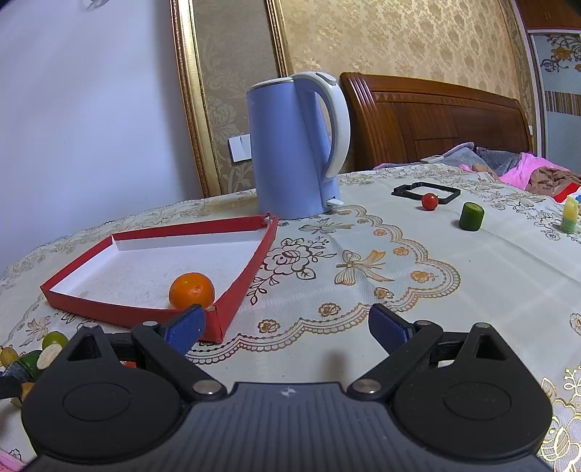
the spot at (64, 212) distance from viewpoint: 818 mm
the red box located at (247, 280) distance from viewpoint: 251 mm
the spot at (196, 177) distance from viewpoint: 976 mm
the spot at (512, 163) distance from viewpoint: 1017 mm
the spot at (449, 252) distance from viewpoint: 266 mm
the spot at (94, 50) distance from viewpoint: 658 mm
